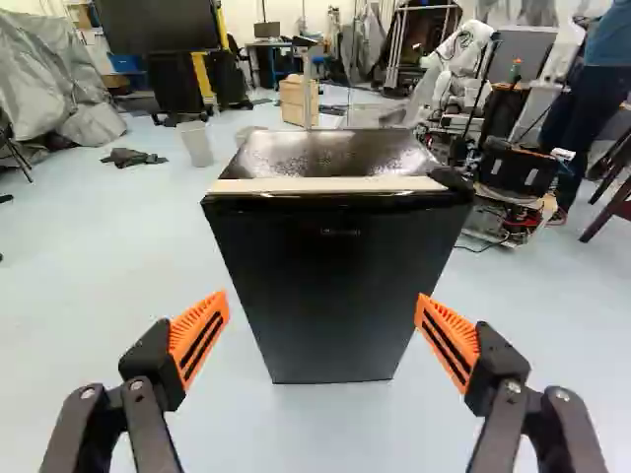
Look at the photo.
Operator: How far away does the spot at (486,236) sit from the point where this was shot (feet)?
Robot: 4.8 feet
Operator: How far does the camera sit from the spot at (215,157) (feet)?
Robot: 9.1 feet
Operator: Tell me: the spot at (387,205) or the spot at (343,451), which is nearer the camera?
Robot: the spot at (387,205)
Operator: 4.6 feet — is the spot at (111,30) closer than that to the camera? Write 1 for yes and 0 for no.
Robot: 0
